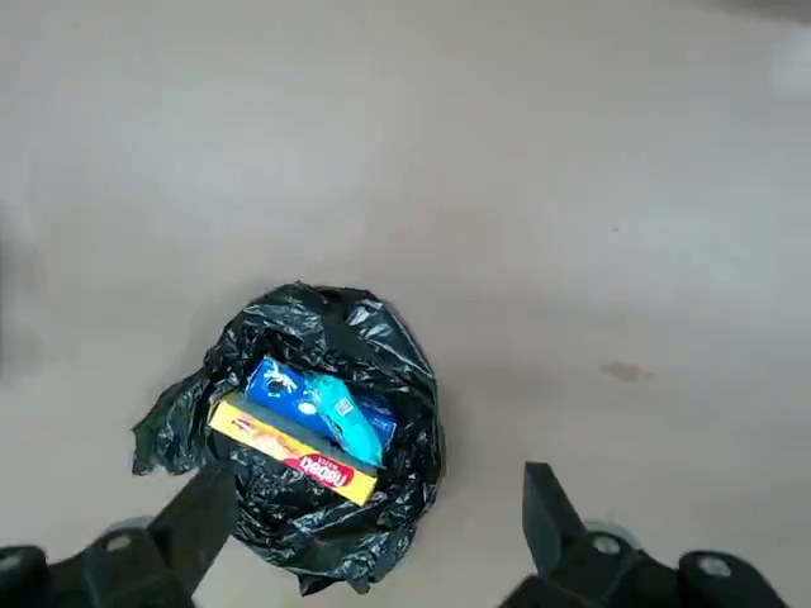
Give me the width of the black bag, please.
approximately 33.3cm
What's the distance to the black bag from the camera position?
approximately 54.0cm
